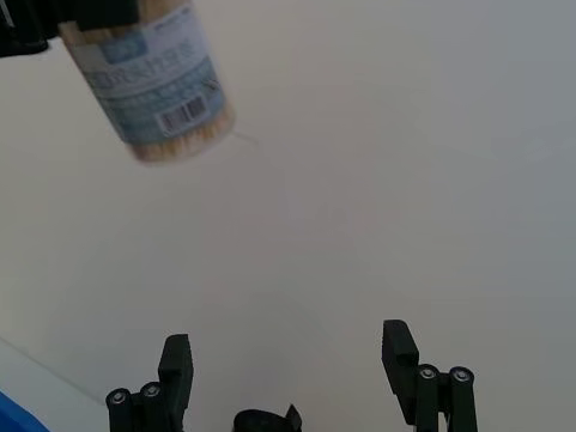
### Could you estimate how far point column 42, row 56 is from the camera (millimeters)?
560

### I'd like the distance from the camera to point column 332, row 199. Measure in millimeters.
418

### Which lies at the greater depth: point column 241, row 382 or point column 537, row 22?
point column 241, row 382

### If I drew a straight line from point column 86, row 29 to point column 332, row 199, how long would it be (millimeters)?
313

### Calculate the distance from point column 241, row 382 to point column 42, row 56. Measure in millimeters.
450

